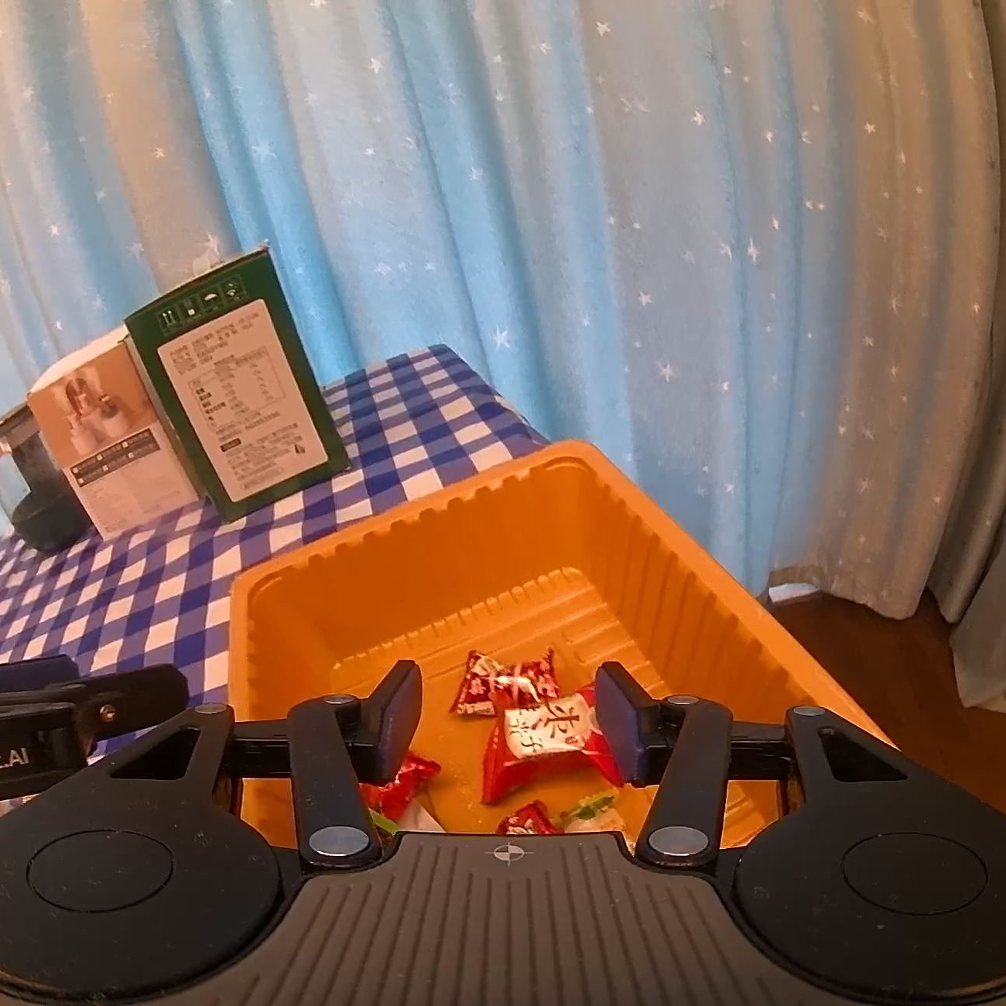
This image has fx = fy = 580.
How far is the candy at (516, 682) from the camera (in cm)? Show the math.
Real span ≈ 4.6 cm
Endpoints: (461, 683), (556, 682)
Span in the image = sqrt((556 - 461)^2 + (683 - 682)^2) = 95 px
Distance from the camera = focal length * real span / span in the image = 580 * 4.6 / 95 = 28.1 cm
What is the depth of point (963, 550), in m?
0.916
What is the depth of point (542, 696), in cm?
25.4
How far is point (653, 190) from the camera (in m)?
0.613
